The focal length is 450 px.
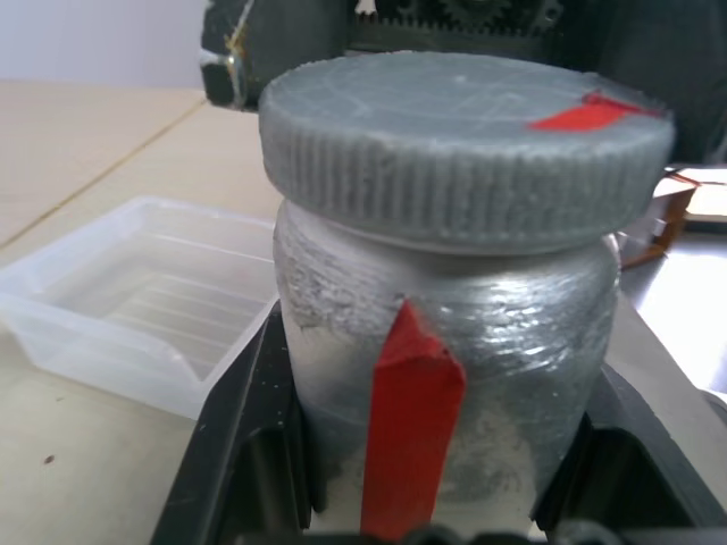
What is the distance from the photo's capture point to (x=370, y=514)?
0.061 meters

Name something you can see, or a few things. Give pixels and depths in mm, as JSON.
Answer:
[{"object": "jar", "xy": [454, 341], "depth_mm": 52}]

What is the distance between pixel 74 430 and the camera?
0.156 metres

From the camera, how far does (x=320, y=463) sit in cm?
6.4

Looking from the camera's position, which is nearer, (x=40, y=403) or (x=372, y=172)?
(x=372, y=172)

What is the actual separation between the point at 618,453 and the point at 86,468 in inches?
6.11

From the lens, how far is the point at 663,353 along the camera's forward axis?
211 mm

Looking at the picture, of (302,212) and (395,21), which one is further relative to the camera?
(395,21)

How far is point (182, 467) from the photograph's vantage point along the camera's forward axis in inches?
2.17

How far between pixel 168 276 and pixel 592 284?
22.5 cm

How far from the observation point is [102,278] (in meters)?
0.213

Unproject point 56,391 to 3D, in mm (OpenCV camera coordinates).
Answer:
(-118, 45, 170)

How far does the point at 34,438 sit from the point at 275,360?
0.139m

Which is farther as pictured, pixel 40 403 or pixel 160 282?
pixel 160 282

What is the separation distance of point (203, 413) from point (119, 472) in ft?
0.365

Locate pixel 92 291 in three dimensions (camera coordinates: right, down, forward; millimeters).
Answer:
(-127, 8, 209)

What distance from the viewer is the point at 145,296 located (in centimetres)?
22.4

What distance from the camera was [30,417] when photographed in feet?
0.526
